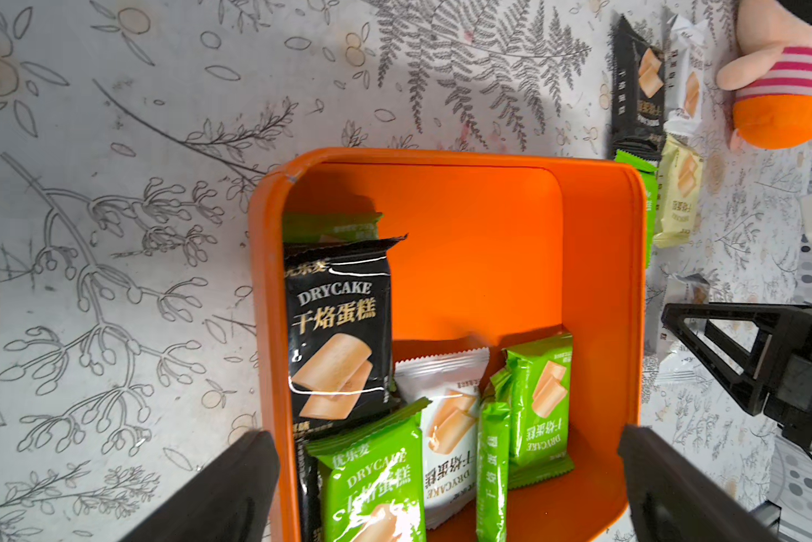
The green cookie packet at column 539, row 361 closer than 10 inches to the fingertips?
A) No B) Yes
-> B) Yes
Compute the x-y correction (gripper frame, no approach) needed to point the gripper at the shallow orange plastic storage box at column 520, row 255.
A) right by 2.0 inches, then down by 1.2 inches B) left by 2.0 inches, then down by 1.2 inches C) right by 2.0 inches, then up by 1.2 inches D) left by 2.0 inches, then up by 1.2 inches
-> A) right by 2.0 inches, then down by 1.2 inches
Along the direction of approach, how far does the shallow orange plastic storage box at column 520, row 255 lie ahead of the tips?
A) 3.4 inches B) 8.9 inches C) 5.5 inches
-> C) 5.5 inches
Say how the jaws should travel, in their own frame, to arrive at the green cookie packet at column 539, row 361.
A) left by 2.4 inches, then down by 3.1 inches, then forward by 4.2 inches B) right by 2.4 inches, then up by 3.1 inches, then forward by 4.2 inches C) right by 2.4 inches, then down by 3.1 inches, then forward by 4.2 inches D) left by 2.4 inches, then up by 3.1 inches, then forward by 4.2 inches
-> C) right by 2.4 inches, then down by 3.1 inches, then forward by 4.2 inches
